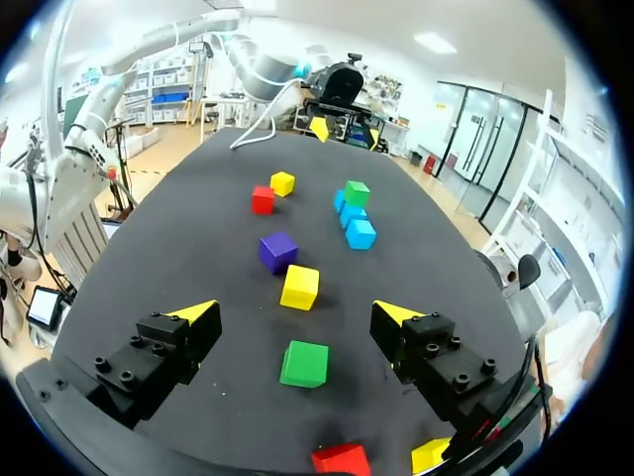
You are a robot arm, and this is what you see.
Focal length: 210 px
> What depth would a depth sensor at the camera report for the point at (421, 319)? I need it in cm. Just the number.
6.8
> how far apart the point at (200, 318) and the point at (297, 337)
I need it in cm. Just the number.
11.8
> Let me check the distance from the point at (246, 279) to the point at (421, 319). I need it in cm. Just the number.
18.1
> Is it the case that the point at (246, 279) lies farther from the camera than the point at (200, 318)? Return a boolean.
true
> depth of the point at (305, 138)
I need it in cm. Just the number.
70.5
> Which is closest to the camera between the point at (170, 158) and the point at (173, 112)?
point at (170, 158)
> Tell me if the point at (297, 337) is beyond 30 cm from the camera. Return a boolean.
false
